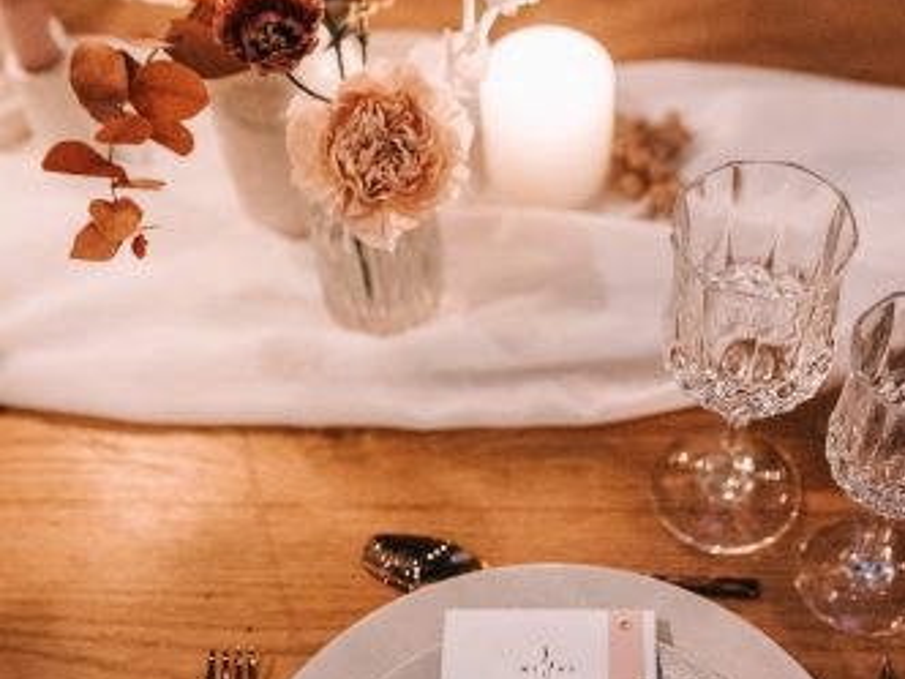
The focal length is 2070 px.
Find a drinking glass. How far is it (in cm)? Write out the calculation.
Position in the image: (748, 342)
Opposite edges: (718, 552), (775, 162)
Apparent span = √((775 - 718)² + (552 - 162)²) = 394 px
Physical span ≈ 18.2 cm
Distance = focal length × physical span / apparent span = 2070 × 18.2 / 394 = 95.6 cm
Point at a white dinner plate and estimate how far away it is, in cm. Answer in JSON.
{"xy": [421, 625], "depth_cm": 92.0}
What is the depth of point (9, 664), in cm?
94.5
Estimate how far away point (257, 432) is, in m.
1.02
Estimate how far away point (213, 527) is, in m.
0.98
